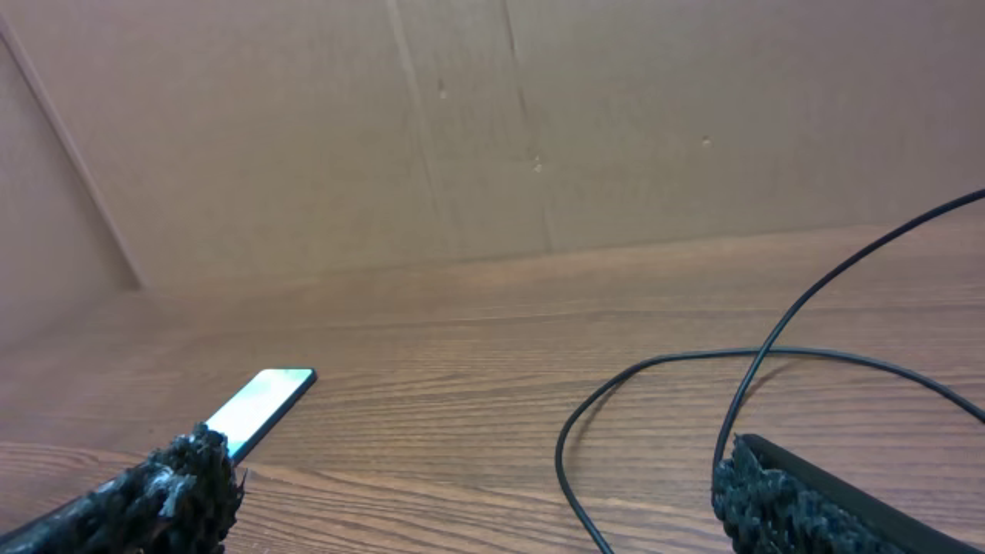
For the fingertips to be even with the phone @ 248,416, the arm must advance 12 in.
Lining my fingers up with the phone @ 248,416 takes a sideways move of 9 in to the left.
